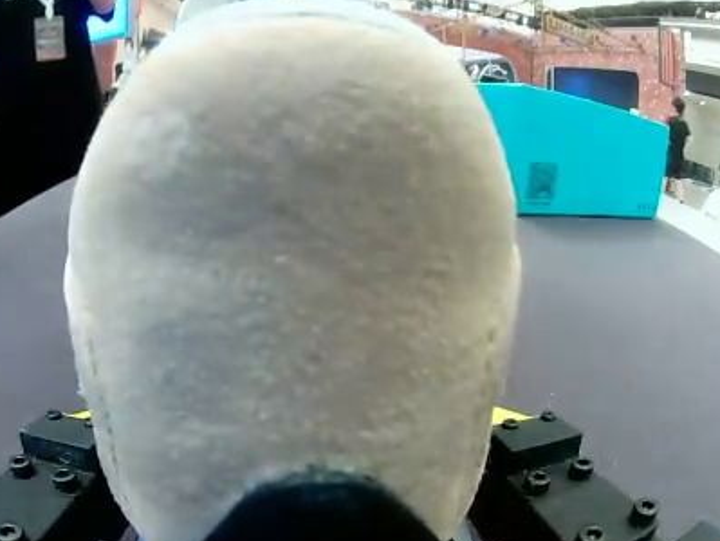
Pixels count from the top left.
closest between pixel [235, 118] and pixel [522, 9]:
Pixel [235, 118]
pixel [522, 0] camera range:
550 cm
pixel [455, 419] vs pixel [549, 29] closest:
Pixel [455, 419]
nearer the camera, pixel [612, 201] or pixel [255, 262]:
Pixel [255, 262]
d(pixel [549, 29], pixel [612, 201]):
729 cm
true distance pixel [522, 0] to pixel [522, 9]:
23 cm
